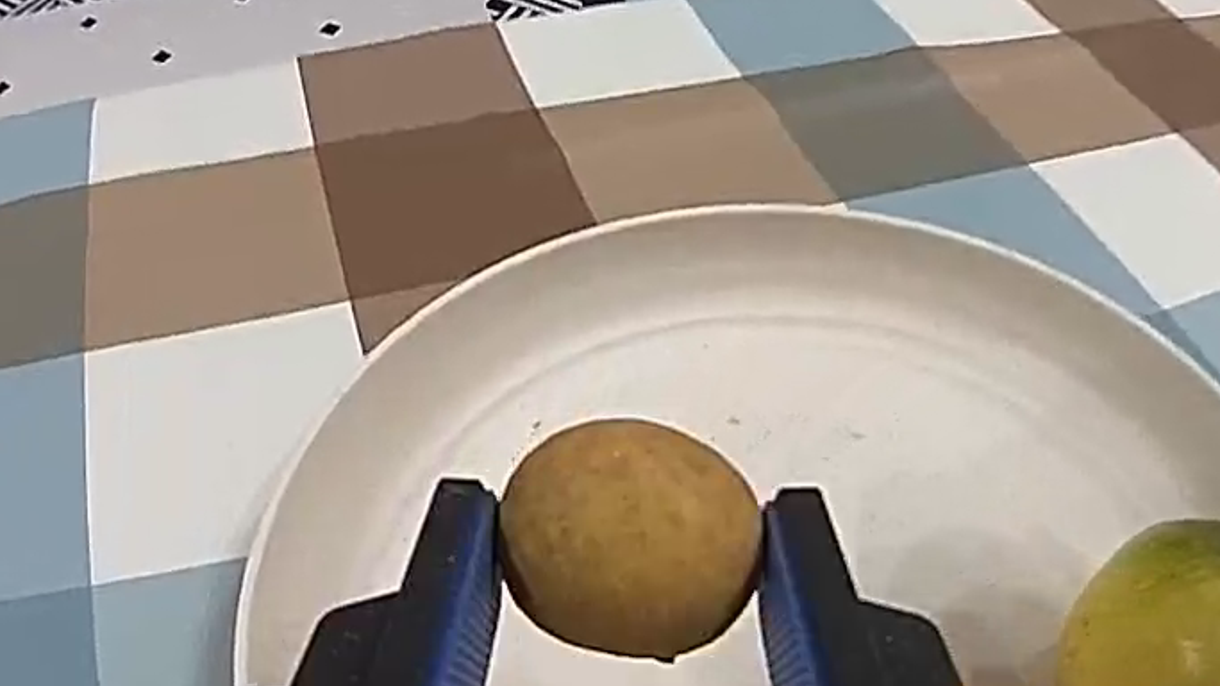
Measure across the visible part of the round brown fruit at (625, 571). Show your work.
Real size ≈ 2.6 cm
Endpoints: (615, 655), (644, 420)
Size in the image = √((644 − 615)² + (655 − 420)²) = 237 px
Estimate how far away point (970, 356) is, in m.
0.238
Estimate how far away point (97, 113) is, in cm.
30.4
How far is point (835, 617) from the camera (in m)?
0.097
